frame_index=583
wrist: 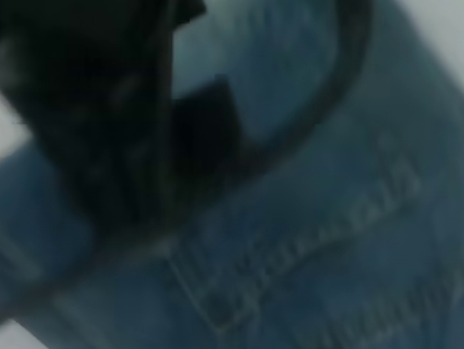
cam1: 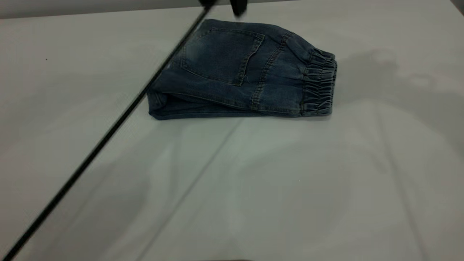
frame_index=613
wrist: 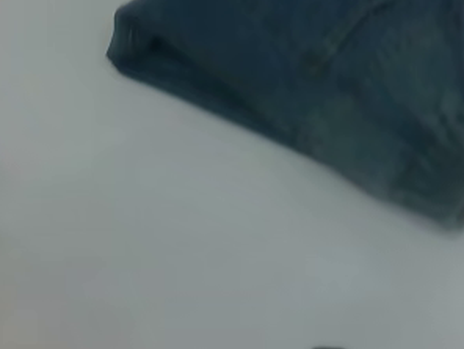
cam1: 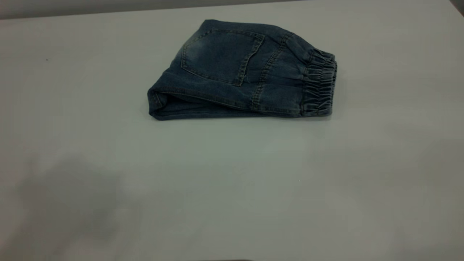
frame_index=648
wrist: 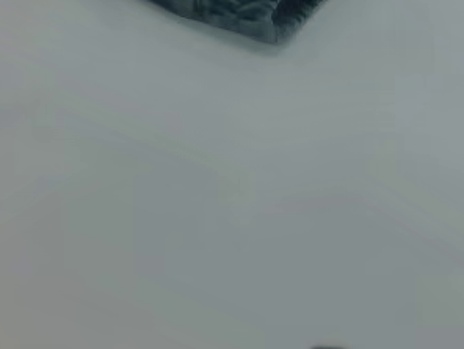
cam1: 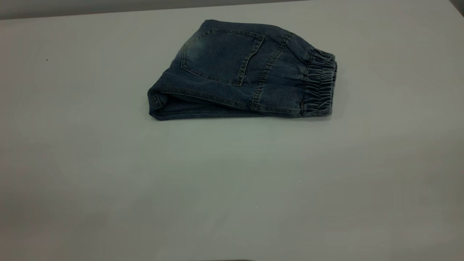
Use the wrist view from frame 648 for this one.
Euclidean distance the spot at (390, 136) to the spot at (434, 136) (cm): 2
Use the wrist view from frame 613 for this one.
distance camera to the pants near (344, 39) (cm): 64
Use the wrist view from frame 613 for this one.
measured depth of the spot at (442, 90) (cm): 60
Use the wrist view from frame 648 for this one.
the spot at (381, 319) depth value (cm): 43
